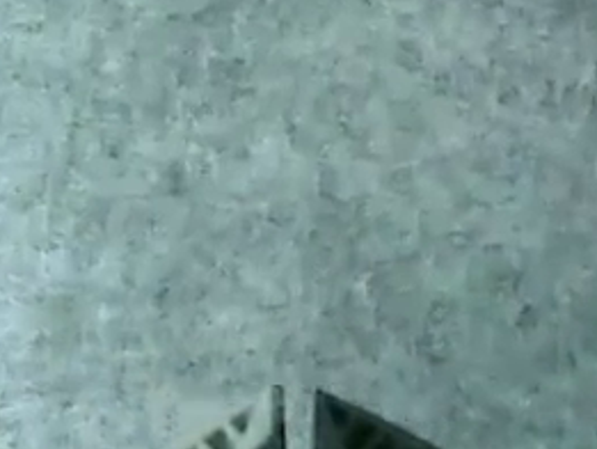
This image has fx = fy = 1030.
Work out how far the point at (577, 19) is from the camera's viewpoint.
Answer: 172 mm
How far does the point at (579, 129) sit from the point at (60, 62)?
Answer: 89 mm
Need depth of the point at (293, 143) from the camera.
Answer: 174 mm
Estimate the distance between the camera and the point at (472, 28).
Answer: 174 mm
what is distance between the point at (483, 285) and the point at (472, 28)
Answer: 44 mm
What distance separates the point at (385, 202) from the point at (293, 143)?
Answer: 19 mm
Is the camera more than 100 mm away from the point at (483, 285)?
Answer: yes
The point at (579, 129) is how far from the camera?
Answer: 167 mm
